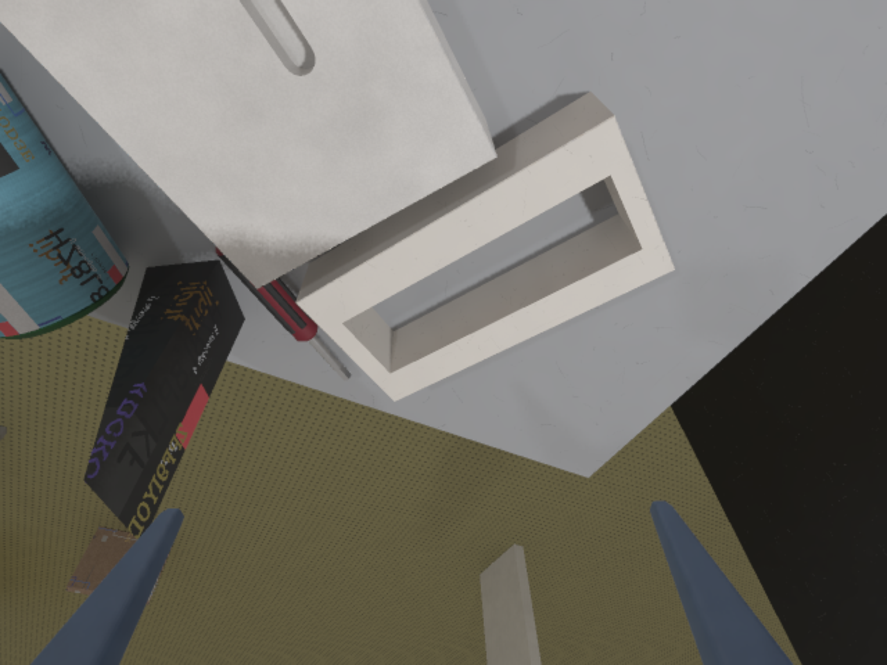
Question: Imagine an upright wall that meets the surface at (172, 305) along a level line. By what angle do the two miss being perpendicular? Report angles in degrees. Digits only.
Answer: 90

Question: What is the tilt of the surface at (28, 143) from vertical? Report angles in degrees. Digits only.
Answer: 5

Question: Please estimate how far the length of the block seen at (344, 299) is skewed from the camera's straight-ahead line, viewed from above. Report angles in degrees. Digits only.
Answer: 60

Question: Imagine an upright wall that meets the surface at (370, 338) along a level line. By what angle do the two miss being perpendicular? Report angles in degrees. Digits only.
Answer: 90

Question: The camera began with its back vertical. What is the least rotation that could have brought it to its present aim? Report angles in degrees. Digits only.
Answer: 51

